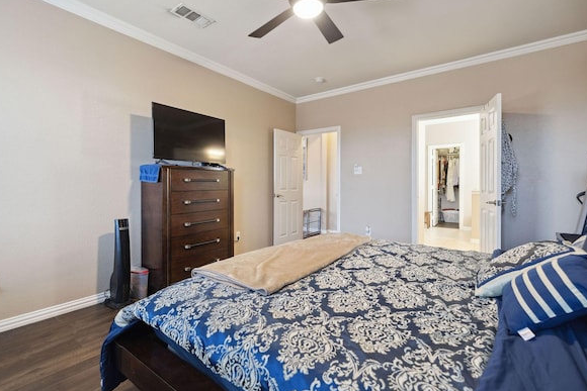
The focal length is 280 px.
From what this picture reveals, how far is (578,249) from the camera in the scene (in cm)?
124

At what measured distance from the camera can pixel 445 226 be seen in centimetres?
739

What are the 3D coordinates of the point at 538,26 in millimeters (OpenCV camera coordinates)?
(2492, -1718, 2884)

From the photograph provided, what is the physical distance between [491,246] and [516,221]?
0.58 metres

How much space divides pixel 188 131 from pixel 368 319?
8.98 feet

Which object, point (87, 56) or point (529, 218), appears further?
point (529, 218)

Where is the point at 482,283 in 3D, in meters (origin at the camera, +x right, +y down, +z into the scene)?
(0.87, 0.41, 1.30)

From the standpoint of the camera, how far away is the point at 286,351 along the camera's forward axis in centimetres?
87

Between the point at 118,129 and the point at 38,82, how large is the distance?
67cm

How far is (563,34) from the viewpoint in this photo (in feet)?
10.0

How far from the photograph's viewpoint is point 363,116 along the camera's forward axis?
14.6ft

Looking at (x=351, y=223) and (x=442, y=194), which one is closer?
(x=351, y=223)

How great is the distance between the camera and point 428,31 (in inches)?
115

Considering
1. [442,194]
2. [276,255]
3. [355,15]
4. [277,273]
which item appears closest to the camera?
[277,273]

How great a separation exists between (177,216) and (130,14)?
1.96m

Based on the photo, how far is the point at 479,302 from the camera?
1.21m

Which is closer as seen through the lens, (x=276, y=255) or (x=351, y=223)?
(x=276, y=255)

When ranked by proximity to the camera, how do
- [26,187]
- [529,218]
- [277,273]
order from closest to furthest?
[277,273] < [26,187] < [529,218]

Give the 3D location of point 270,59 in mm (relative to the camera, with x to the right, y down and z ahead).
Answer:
(-293, -1735, 3501)

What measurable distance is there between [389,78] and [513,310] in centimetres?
389

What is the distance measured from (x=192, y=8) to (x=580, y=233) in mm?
4310

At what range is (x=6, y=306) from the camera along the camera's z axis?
81.7 inches

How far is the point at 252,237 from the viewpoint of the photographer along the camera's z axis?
428 cm
